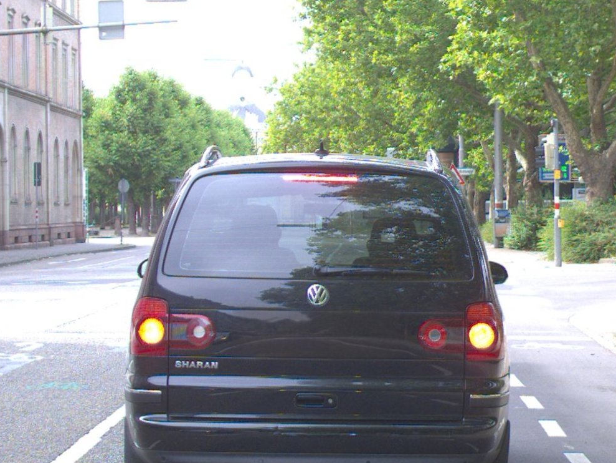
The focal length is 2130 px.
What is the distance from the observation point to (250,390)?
359 inches

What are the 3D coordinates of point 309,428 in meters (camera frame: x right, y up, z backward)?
(0.01, -0.83, -9.10)

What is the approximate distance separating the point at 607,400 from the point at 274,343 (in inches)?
324

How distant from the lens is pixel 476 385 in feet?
29.6

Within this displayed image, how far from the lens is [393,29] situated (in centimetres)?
6920

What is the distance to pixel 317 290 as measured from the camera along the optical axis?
9098 mm

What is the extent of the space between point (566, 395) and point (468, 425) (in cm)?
834

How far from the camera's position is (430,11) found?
6720cm

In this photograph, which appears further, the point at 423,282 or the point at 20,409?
the point at 20,409

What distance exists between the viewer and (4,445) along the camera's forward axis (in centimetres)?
1333

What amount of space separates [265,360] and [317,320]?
0.95 feet

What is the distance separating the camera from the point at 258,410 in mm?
9042

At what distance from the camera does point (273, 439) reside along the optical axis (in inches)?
355

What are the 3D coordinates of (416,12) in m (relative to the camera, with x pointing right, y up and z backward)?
(3.53, 7.07, -69.28)

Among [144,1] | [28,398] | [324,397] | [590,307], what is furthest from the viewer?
[144,1]

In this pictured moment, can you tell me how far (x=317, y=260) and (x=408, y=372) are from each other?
64 cm

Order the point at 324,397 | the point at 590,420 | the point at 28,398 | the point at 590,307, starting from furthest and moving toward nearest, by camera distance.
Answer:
the point at 590,307 → the point at 28,398 → the point at 590,420 → the point at 324,397

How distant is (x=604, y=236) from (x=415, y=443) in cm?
4310

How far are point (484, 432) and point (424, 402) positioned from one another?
285mm

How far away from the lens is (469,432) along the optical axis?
9018mm

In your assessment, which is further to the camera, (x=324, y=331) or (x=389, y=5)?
(x=389, y=5)

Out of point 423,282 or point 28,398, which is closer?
point 423,282

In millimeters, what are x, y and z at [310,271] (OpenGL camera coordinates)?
(12, -170, -9162)
